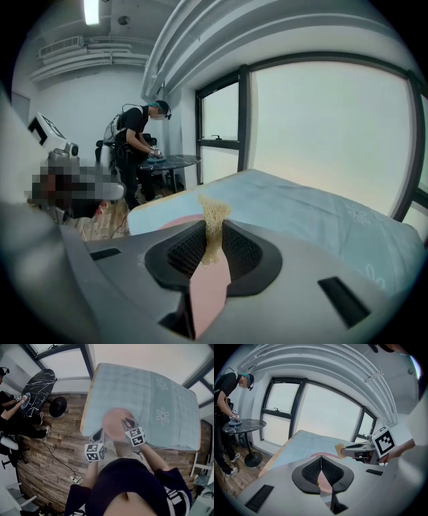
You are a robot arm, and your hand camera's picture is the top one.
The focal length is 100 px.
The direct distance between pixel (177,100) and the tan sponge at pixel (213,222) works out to 190.5 cm.
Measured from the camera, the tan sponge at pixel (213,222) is 10.2 cm away.
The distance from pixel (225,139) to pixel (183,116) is 76.8 cm.
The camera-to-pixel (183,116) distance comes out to 144.0 cm.
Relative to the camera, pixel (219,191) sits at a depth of 44.9 cm.
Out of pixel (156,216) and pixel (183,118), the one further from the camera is pixel (183,118).
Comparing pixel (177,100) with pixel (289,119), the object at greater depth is pixel (177,100).
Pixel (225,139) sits 133.8 cm from the camera.
